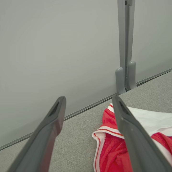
Question: Guess how far pixel (116, 151) is from the lens.
[1] 36.8 cm
[2] 17.1 cm
Answer: [2]

Question: Judging from the image, how far is pixel (149, 144) from pixel (159, 105)?
[1] 19.0 cm
[2] 8.4 cm
[3] 28.6 cm
[4] 12.6 cm
Answer: [1]

Question: Camera-to-pixel (141, 132) range?
[1] 0.7 cm
[2] 3.1 cm
[3] 1.5 cm
[4] 6.4 cm
Answer: [4]

Question: What depth does the camera see pixel (159, 105) at?
[1] 39.3 cm
[2] 21.5 cm
Answer: [2]

